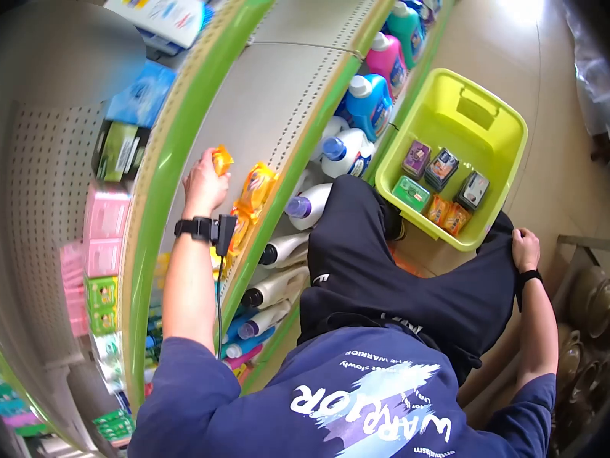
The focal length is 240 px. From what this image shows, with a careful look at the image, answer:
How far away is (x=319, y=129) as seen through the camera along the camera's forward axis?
0.454 m

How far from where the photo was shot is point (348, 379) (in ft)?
0.684

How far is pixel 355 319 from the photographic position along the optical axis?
0.381m

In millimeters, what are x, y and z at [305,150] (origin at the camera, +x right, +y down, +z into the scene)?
(1, -161, 466)

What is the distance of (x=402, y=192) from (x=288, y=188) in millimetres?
409

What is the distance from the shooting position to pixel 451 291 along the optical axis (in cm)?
34.8

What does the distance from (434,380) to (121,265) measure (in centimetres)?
51.0

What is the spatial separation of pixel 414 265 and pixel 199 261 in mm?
765

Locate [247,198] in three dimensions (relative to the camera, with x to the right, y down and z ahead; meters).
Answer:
(-0.121, -0.065, 0.482)

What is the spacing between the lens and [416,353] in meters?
0.264

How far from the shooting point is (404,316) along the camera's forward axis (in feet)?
1.168

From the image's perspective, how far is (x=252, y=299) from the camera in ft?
2.171

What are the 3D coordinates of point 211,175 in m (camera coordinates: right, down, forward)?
(-0.153, -0.089, 0.357)

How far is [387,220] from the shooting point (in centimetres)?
61.7

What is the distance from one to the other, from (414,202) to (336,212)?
34.4 cm

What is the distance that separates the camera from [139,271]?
0.267 m
